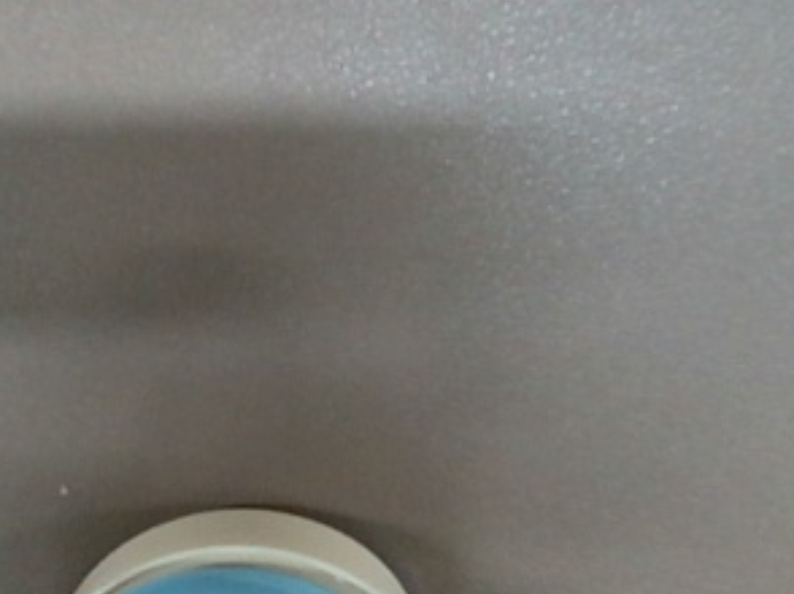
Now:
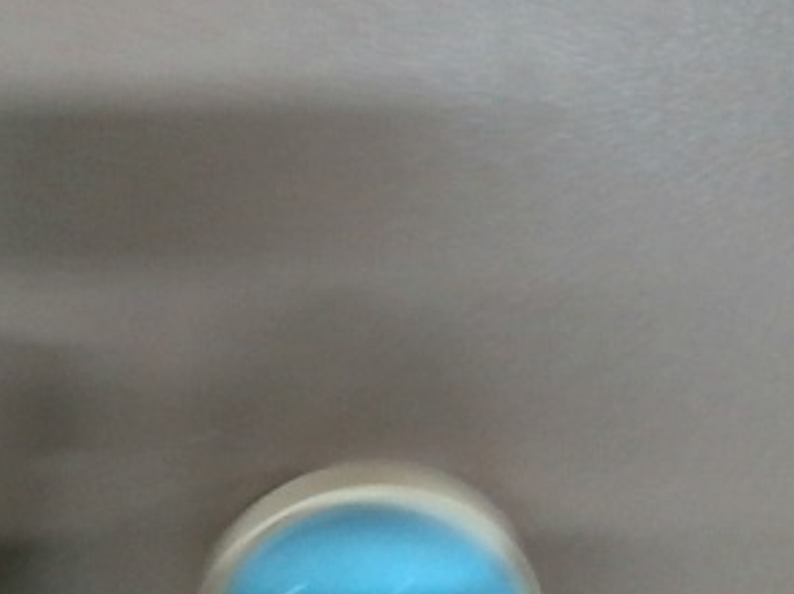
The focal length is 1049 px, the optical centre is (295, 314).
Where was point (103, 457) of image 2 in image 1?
out of view
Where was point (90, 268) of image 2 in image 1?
out of view
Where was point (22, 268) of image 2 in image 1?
out of view
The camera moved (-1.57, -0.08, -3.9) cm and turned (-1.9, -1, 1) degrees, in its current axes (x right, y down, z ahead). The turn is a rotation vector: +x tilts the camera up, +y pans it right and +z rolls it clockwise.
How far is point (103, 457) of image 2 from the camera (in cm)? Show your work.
Same point in image 1: out of view, so can't triangulate
Depth by eye ≈ 20.1 cm
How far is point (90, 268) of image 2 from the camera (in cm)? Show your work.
Same point in image 1: out of view, so can't triangulate
Depth by eye ≈ 19.3 cm
